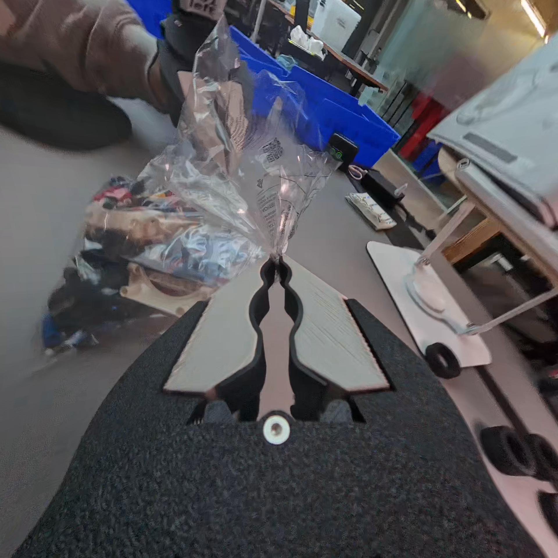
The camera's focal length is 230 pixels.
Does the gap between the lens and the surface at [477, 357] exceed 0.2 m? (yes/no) yes
